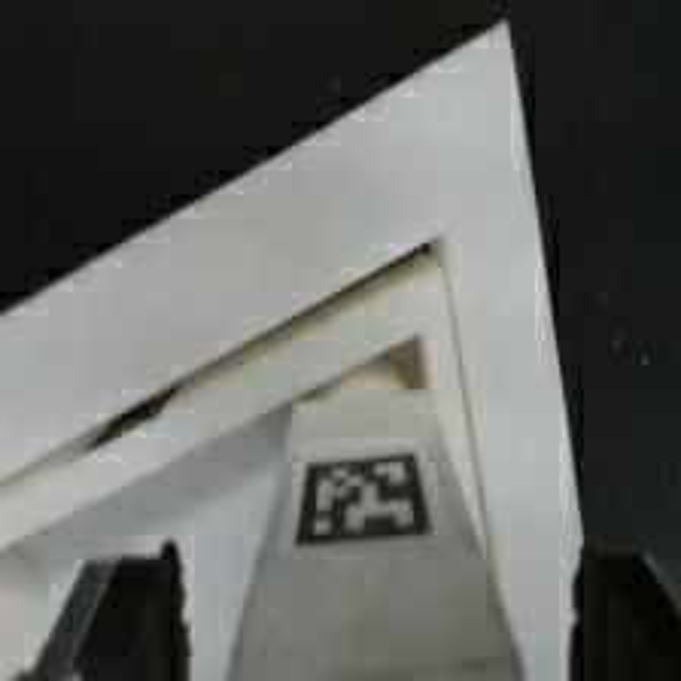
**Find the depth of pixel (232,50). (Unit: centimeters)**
13 centimeters

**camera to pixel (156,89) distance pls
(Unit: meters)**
0.13 meters

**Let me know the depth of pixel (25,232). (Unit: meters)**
0.14 meters

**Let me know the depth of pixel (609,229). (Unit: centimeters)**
13 centimeters

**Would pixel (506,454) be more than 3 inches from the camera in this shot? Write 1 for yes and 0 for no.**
1

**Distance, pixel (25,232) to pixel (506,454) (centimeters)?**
13 centimeters

